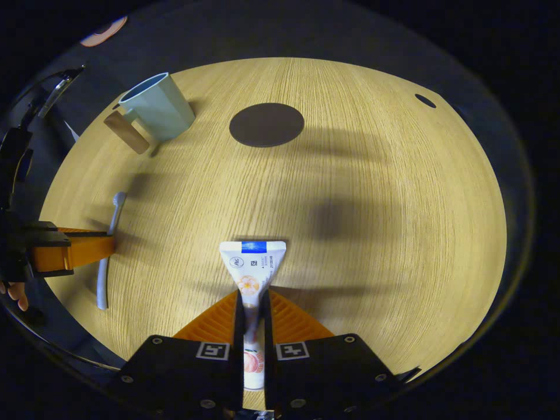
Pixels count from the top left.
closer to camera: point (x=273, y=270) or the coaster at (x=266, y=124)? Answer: point (x=273, y=270)
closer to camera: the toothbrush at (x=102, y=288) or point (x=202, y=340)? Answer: point (x=202, y=340)
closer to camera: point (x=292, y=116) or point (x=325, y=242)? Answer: point (x=325, y=242)
